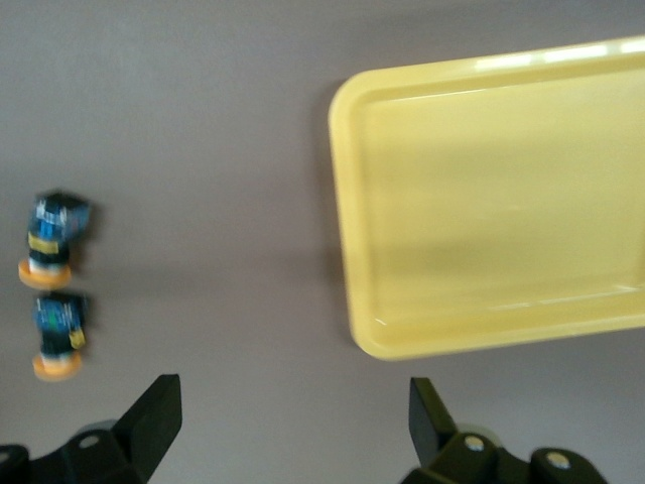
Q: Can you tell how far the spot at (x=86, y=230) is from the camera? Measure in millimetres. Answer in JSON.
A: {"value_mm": 356}
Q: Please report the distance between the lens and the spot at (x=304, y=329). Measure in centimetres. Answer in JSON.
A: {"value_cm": 39.9}
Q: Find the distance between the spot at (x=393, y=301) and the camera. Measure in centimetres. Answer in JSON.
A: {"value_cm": 39.4}
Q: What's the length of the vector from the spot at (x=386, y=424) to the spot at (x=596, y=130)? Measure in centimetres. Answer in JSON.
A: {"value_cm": 36.5}
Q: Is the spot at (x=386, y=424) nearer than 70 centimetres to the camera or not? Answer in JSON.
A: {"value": true}
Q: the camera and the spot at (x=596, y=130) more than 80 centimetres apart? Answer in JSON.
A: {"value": false}
